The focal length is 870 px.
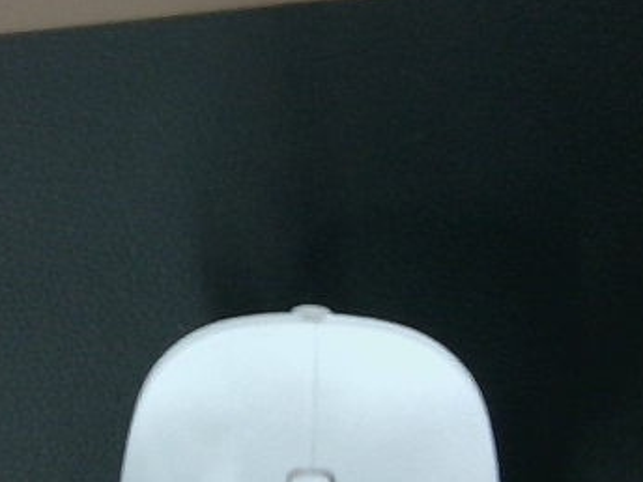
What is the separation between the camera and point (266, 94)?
155 millimetres

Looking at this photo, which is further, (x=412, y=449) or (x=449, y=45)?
(x=449, y=45)

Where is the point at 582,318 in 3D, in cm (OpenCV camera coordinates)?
(4.7, 1.4, 16.4)

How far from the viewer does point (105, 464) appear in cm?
16.3

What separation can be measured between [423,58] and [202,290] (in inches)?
2.24

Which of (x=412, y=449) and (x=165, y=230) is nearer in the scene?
(x=412, y=449)

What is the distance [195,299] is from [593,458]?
0.263 feet

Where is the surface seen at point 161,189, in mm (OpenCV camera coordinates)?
(-29, -9, 156)

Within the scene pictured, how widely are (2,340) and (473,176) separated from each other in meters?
0.09

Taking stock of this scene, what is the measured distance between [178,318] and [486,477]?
0.201 ft

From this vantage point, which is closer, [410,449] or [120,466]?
[410,449]

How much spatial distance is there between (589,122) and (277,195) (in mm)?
56

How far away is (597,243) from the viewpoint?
0.16 m

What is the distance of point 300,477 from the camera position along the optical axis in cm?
13.0

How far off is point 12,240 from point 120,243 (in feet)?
0.07

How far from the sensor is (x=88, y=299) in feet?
0.52

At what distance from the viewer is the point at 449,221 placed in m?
0.16

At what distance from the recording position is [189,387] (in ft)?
0.42

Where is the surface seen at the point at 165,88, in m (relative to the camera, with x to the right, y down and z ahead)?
(-0.028, -0.027, 0.154)

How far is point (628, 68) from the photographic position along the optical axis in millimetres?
158

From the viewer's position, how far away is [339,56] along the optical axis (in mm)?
155
